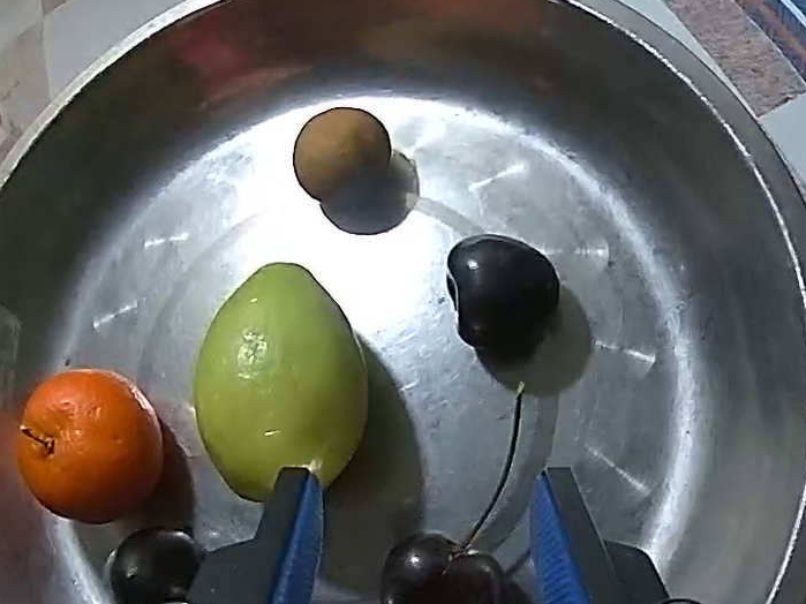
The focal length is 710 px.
**the small brown round fruit @ [343, 146], width
Answer in centimetres. Just the number.**
2.6

**Which would the camera see as farther away: the green fruit @ [279, 376] or the small brown round fruit @ [343, 146]?**
small brown round fruit

**i need the depth for the steel bowl
Answer in centimetres. Just the number.**
18.3

